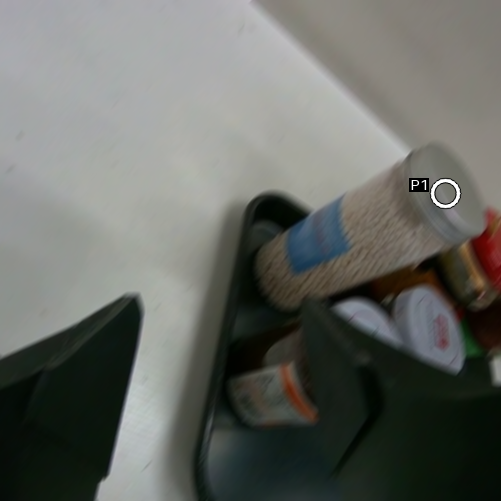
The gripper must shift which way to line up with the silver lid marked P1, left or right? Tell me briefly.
Right.
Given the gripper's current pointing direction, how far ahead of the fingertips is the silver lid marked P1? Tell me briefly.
7.9 centimeters in the pointing direction.
